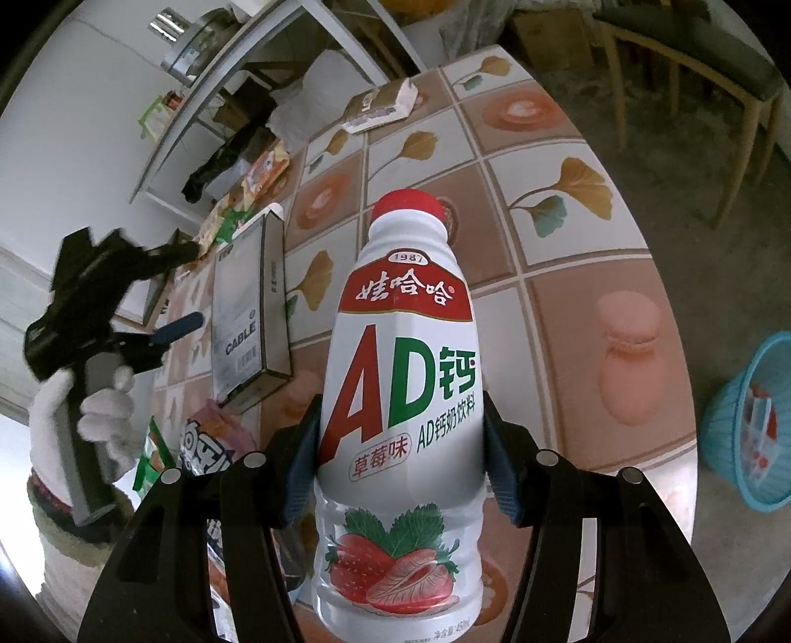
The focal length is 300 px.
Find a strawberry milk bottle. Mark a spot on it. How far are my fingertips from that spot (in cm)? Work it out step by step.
Where the fingertips would meet: at (405, 409), depth ≈ 12.9 cm
Strawberry milk bottle: at (399, 479), depth ≈ 7.8 cm
Forward = object depth - fingertip depth = 7.8 - 12.9 = -5.1 cm
Right of the fingertips ≈ -0.2 cm
Down from the fingertips ≈ 0.6 cm
Straight-line distance = √(forward² + right² + down²) = √((-5.1)² + (-0.2)² + 0.6²) = 5.1 cm
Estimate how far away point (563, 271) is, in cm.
12.9
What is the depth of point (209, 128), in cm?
115.7
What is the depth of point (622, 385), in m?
0.102
